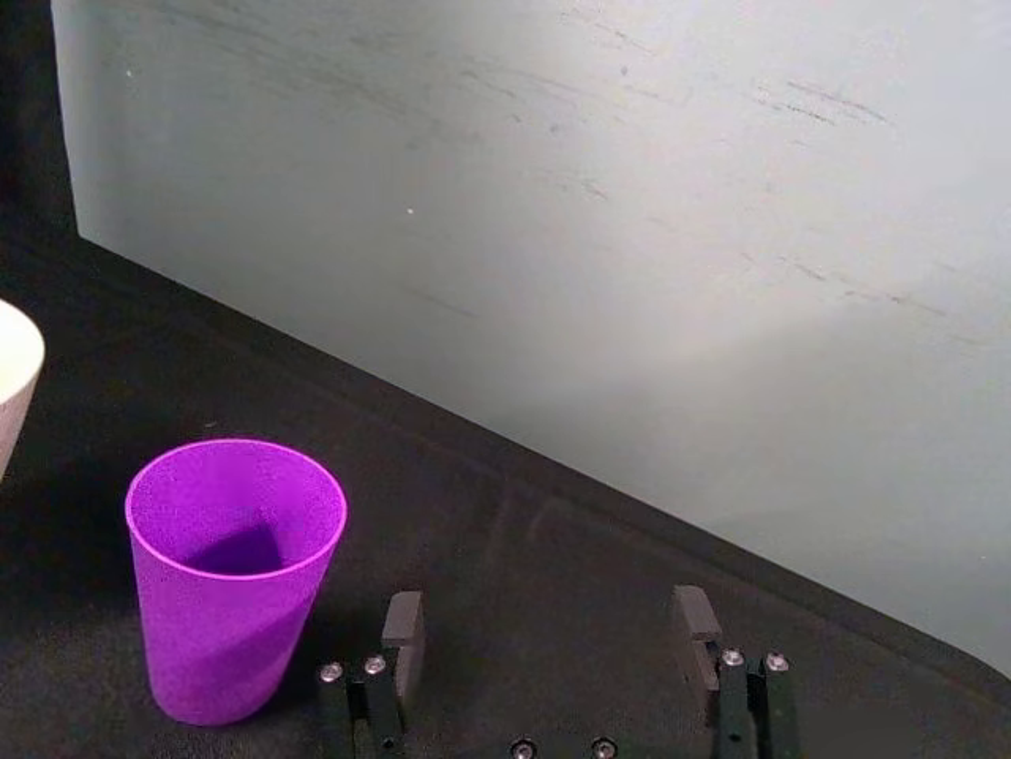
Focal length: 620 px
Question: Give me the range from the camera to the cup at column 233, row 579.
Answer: About 16.6 cm from the camera.

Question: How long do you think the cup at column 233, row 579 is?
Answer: Around 10.0 cm, longest side.

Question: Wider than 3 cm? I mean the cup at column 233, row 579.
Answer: Yes

